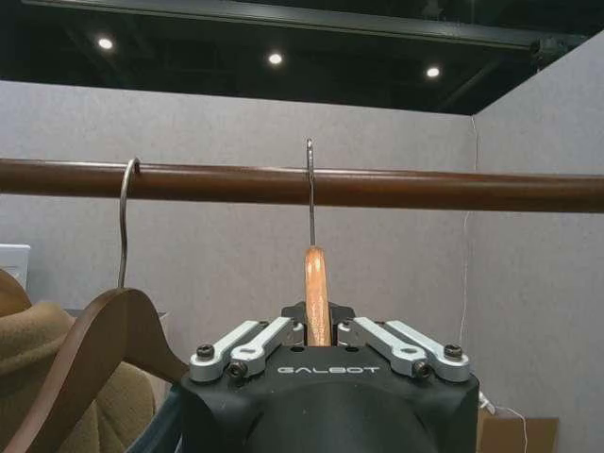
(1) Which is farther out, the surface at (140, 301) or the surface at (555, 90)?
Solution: The surface at (555, 90).
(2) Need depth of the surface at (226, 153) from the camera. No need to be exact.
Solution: 160 centimeters.
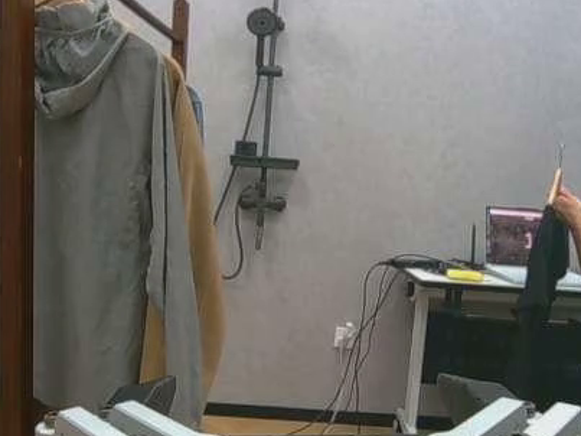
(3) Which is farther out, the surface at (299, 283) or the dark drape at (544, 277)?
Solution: The surface at (299, 283).
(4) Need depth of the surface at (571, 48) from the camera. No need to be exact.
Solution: 241 centimeters.
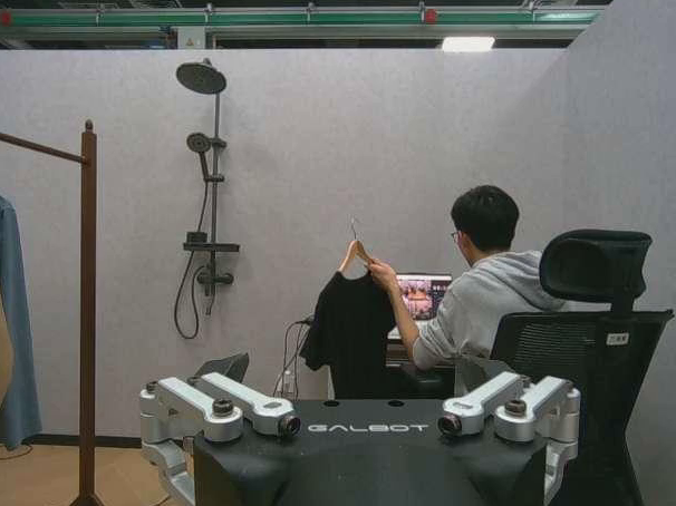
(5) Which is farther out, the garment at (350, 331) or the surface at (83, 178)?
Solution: The surface at (83, 178).
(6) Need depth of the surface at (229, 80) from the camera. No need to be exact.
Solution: 237 centimeters.
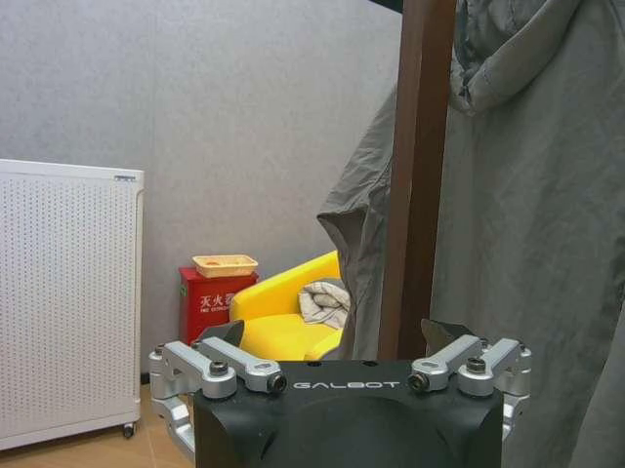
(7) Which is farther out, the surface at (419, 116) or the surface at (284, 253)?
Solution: The surface at (284, 253).
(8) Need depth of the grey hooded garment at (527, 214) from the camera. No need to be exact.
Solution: 30 centimeters.
